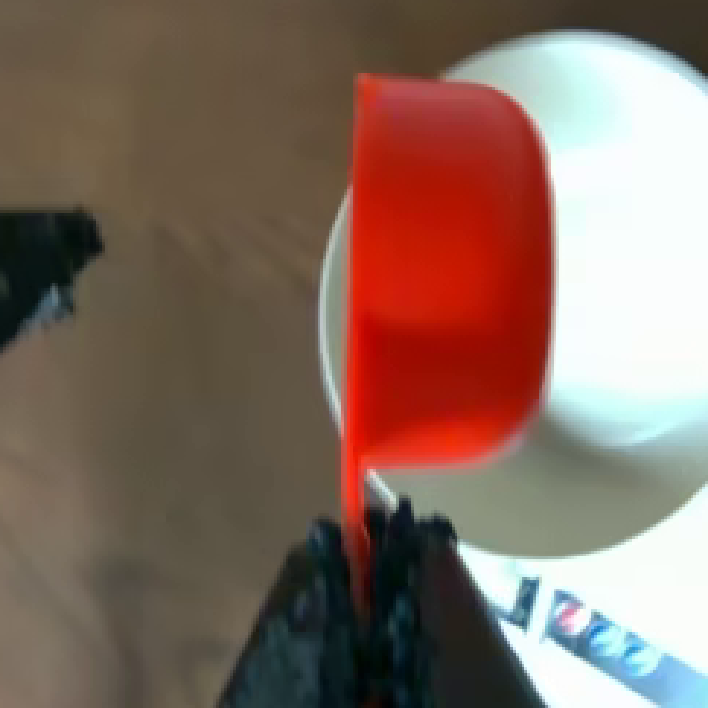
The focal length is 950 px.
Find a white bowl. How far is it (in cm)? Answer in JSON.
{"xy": [674, 228], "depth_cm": 33.3}
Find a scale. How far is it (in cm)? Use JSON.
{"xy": [633, 622], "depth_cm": 34.3}
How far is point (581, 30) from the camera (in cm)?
41.8
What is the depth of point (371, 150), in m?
0.11
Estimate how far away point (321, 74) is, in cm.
52.4
